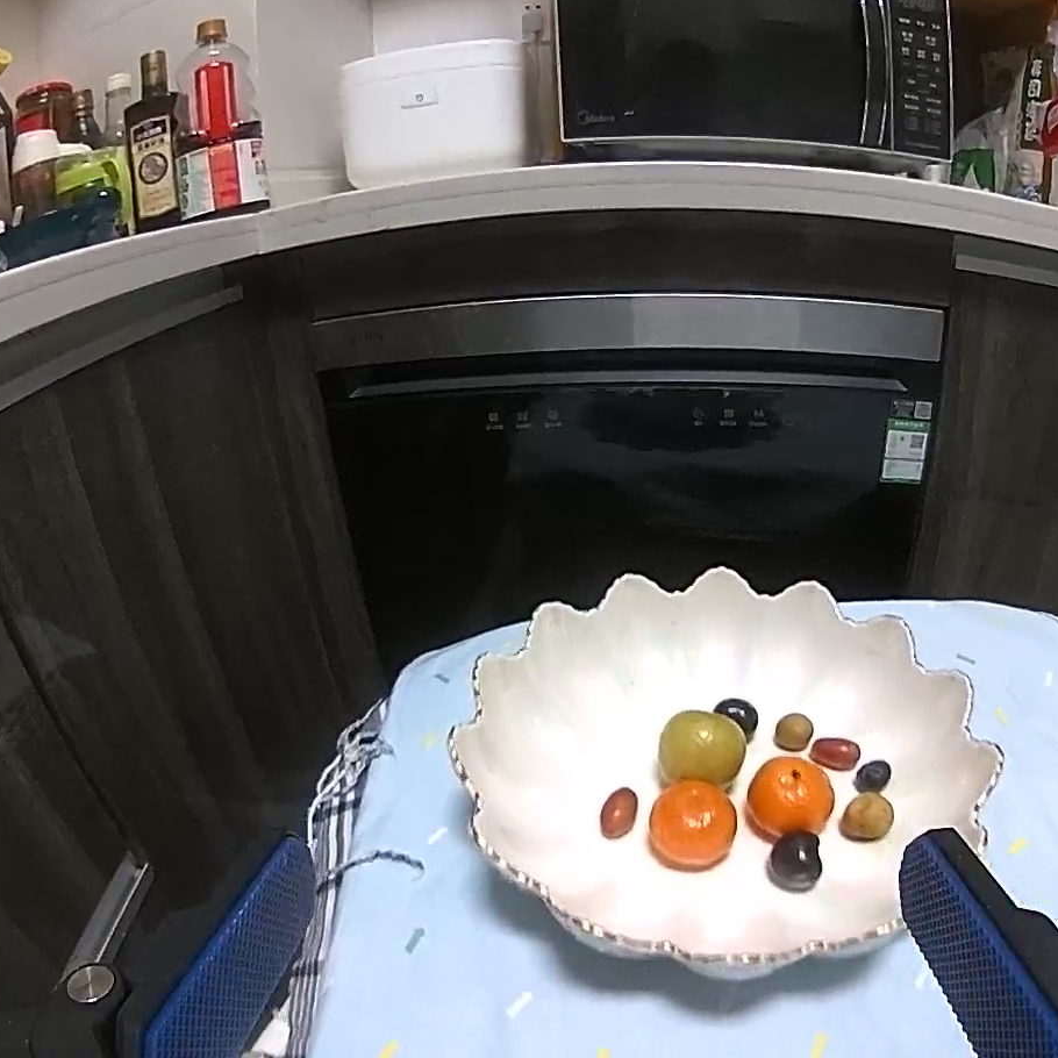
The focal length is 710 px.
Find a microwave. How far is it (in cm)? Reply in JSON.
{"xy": [683, 51], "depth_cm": 56.1}
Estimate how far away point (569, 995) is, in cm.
29.8
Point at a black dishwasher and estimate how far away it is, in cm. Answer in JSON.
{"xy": [521, 450], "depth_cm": 65.2}
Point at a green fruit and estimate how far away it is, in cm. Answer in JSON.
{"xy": [702, 744], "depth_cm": 36.9}
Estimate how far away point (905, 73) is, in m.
0.545
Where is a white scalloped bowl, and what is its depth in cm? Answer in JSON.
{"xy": [566, 723], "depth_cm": 42.2}
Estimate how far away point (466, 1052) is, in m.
0.272
